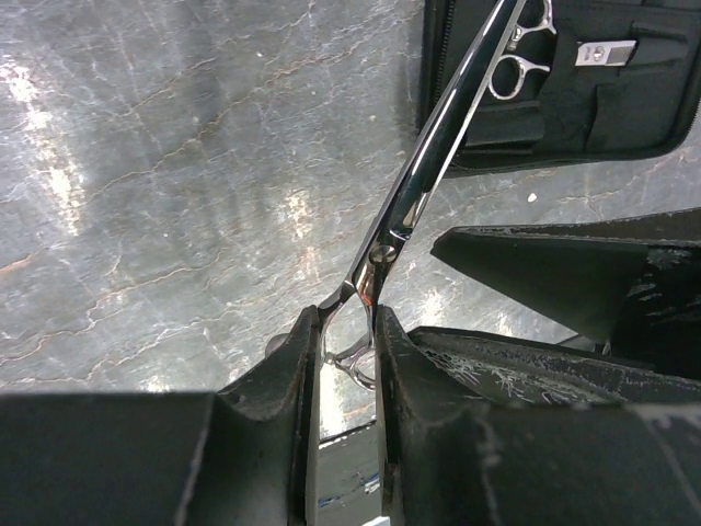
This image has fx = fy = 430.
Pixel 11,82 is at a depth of 15.5 cm.
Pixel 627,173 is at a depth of 32.4 cm.
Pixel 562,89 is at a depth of 25.1 cm.
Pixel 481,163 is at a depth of 24.2 cm.
